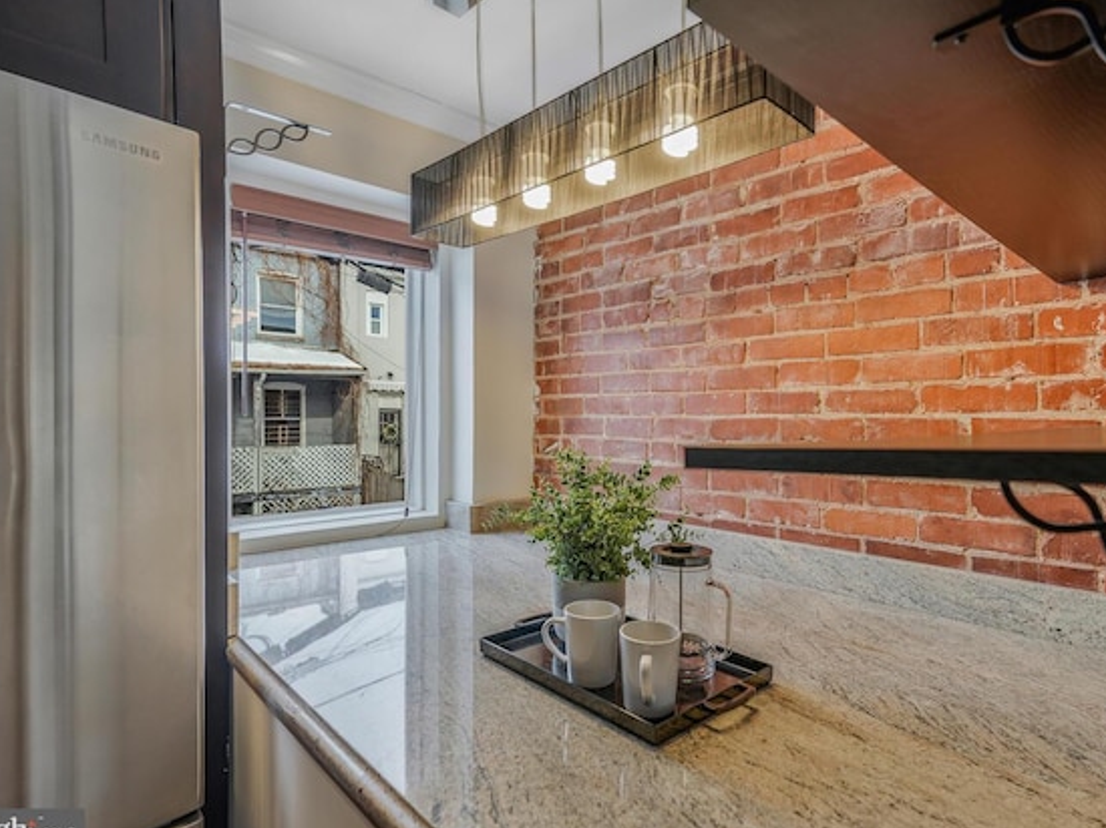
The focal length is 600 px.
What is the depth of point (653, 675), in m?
0.771
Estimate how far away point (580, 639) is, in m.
0.864
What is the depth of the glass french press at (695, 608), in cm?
97.3
